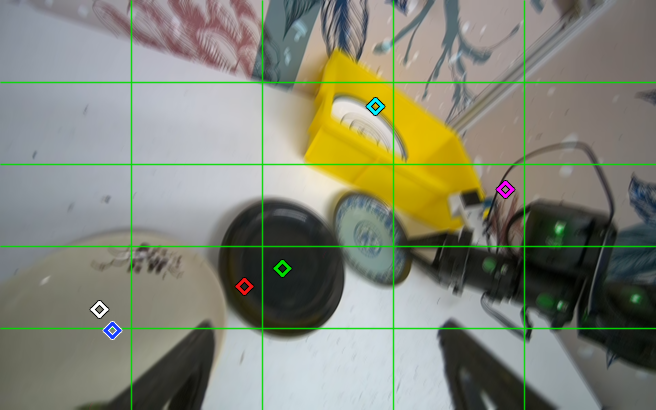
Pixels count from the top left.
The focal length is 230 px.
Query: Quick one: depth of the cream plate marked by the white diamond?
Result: 182 millimeters.
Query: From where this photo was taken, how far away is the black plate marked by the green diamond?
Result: 273 millimeters.
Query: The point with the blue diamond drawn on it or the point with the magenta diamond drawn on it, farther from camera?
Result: The point with the magenta diamond drawn on it.
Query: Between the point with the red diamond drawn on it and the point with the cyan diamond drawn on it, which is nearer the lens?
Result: The point with the red diamond drawn on it.
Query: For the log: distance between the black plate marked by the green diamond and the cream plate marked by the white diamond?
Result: 157 millimeters.
